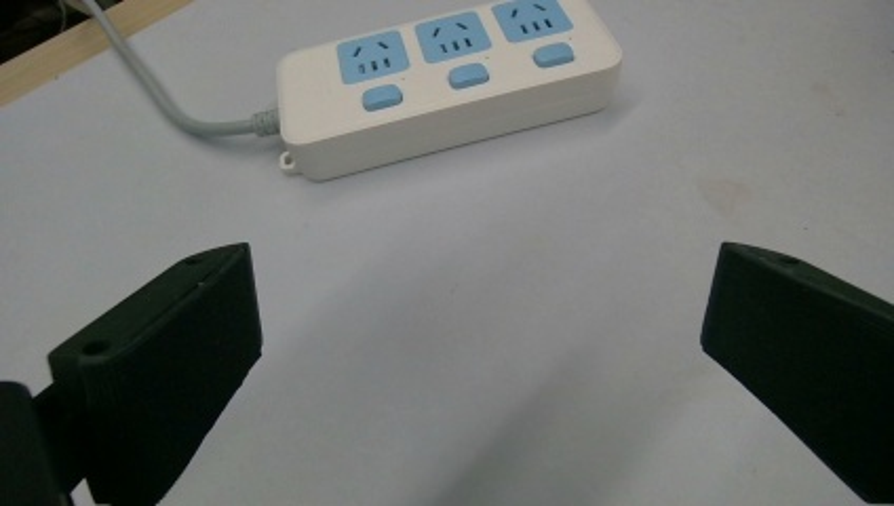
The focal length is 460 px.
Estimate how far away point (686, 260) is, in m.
0.187
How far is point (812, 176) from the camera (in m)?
0.199
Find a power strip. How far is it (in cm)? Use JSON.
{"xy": [488, 70], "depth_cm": 21.9}
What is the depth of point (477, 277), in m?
0.198
